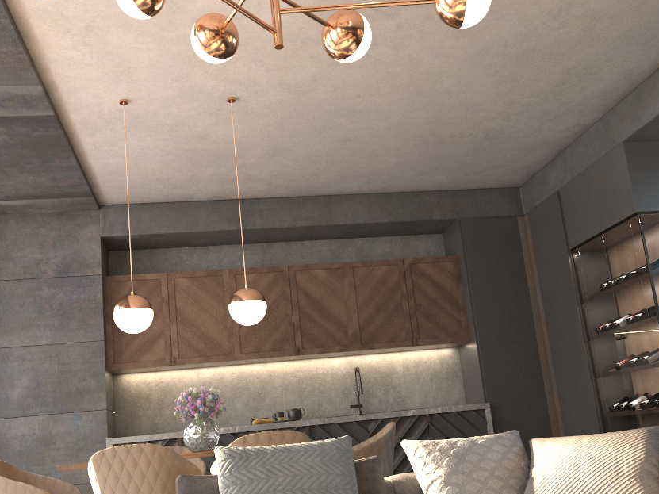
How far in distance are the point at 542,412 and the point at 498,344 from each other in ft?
2.44

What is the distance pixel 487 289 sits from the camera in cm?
675

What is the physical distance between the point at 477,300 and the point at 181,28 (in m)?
3.94

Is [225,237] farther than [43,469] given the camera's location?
Yes

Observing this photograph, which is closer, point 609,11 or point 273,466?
point 273,466

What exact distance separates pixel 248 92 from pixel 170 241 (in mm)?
2398

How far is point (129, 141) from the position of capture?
5213 millimetres

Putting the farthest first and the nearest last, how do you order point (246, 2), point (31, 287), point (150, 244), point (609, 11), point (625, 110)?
point (150, 244) → point (31, 287) → point (625, 110) → point (609, 11) → point (246, 2)

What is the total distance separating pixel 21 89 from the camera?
4.26 m

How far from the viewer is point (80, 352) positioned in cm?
599

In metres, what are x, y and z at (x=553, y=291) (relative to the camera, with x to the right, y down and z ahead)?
(2.07, 0.41, 6.51)

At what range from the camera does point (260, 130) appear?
5.27 metres

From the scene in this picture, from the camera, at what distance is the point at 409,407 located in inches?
268

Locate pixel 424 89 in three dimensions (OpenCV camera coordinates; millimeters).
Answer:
(654, -1081, 4931)

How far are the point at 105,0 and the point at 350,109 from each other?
1.97 meters

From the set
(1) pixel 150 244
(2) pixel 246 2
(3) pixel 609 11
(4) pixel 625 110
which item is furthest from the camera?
(1) pixel 150 244

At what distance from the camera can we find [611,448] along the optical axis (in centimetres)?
250

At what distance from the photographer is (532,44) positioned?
451 cm

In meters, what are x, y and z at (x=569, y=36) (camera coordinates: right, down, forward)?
(1.48, -1.30, 4.47)

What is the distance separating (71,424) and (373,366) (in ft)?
9.35

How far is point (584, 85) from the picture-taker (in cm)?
513

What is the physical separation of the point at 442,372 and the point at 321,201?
2.09 meters
